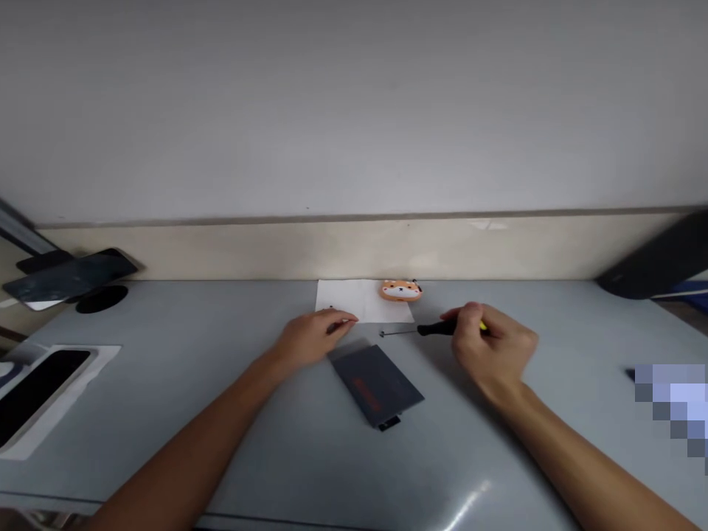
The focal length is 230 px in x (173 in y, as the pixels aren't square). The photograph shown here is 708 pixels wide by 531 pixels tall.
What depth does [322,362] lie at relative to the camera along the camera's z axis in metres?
0.334

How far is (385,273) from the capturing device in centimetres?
45.8

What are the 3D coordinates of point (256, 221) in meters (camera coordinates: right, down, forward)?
(-0.166, -0.099, 0.367)

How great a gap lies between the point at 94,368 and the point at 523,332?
22.80 inches

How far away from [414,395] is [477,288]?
286mm

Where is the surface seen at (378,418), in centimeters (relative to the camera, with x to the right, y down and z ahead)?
(2.6, 23.1, 27.7)

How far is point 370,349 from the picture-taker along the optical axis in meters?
0.349

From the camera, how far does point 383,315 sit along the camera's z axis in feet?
1.343

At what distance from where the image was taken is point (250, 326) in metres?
0.392

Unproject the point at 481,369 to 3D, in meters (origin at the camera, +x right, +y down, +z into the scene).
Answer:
(0.130, 0.144, 0.269)

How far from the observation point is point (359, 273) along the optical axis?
0.453 m

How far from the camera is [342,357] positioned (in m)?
0.341

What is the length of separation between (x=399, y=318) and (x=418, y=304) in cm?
5.4

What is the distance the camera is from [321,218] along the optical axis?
1.217 feet

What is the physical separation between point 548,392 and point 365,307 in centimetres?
37.1

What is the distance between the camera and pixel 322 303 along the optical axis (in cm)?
42.7
